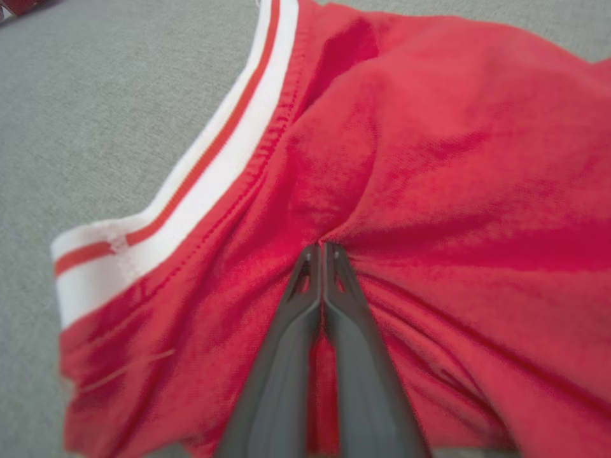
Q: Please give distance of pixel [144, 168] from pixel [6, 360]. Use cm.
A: Close to 9.1 centimeters.
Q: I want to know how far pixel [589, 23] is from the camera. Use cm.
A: 15.2 centimeters from the camera.
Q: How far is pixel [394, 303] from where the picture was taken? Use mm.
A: It's 89 millimeters away.
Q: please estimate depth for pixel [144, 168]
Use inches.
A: It's roughly 5.6 inches from the lens.
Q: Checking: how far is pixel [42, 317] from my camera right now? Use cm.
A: It's about 11.9 centimeters away.
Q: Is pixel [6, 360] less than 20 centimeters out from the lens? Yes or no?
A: Yes.
